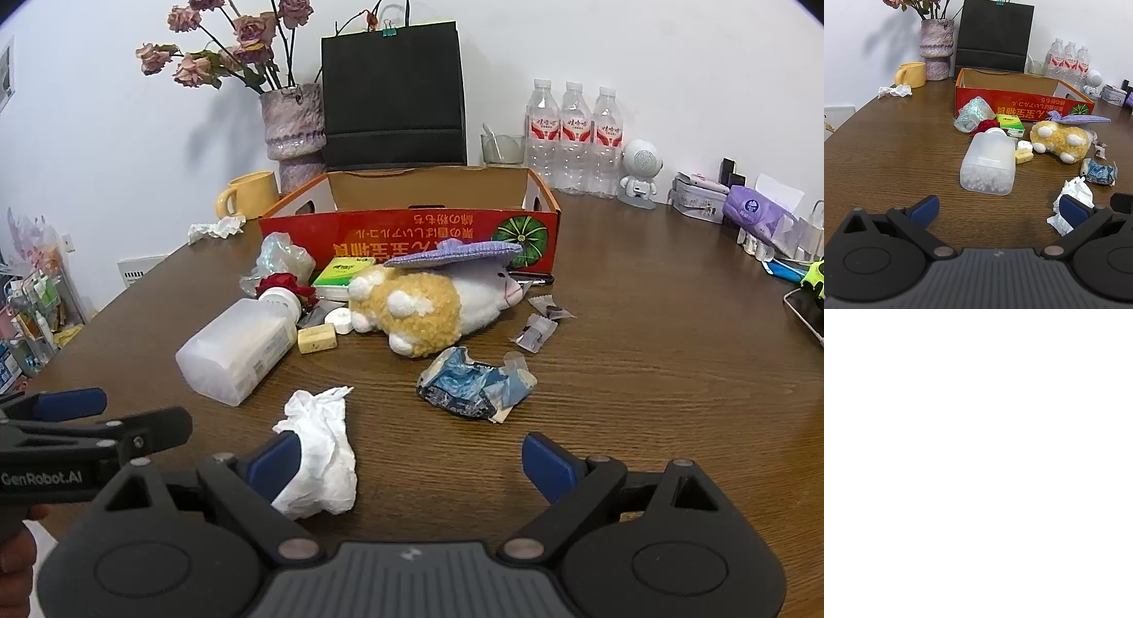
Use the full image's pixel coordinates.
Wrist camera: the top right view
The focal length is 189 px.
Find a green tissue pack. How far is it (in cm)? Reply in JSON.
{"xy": [1009, 123], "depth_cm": 36.8}
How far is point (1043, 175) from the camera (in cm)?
28.2
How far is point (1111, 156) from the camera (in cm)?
36.1
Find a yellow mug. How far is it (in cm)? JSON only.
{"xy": [910, 73], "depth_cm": 53.6}
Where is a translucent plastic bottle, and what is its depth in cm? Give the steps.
Pixel: (989, 162)
Opposite edges: (964, 156), (1015, 164)
Size in pixels = √((1015 - 964)² + (164 - 156)²) = 52 px
Real size ≈ 6.3 cm
Depth = focal length · real size / size in pixels = 189 · 6.3 / 52 = 22.9 cm
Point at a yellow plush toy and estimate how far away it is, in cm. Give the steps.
Pixel: (1061, 139)
Opposite edges: (1055, 154), (1065, 125)
Size in pixels = √((1065 - 1055)² + (154 - 125)²) = 31 px
Real size ≈ 5.2 cm
Depth = focal length · real size / size in pixels = 189 · 5.2 / 31 = 31.7 cm
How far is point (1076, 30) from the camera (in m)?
0.67
